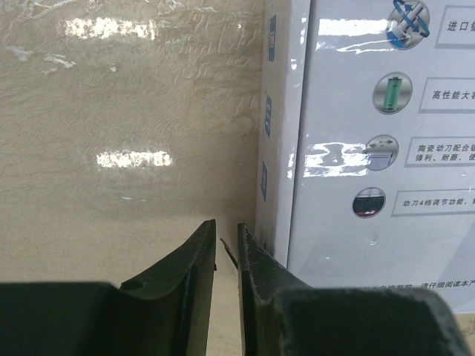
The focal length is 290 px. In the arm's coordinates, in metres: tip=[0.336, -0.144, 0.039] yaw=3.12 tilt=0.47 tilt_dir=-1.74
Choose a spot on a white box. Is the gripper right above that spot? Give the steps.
White box: at (365, 205)
Where the gripper would land: (224, 205)
Error right in the picture ≈ 0.051 m
Error up in the picture ≈ 0.028 m
Picture right, in the arm's axes = (cos(yaw), sin(yaw)) = (cos(3.12), sin(3.12)) = (-1.000, 0.022)
Picture up, in the arm's axes = (-sin(yaw), cos(yaw)) = (-0.022, -1.000)
Move = error right * picture right + error up * picture up = 0.051 * (-1.000, 0.022) + 0.028 * (-0.022, -1.000) = (-0.052, -0.027) m
Goal = tip + move = (0.336, -0.144) + (-0.052, -0.027) = (0.284, -0.171) m
Distance to move = sqrt((-0.052)^2 + (-0.027)^2) = 0.059 m
Lined up (within 0.02 m)? 0.059 >= 0.02, so no
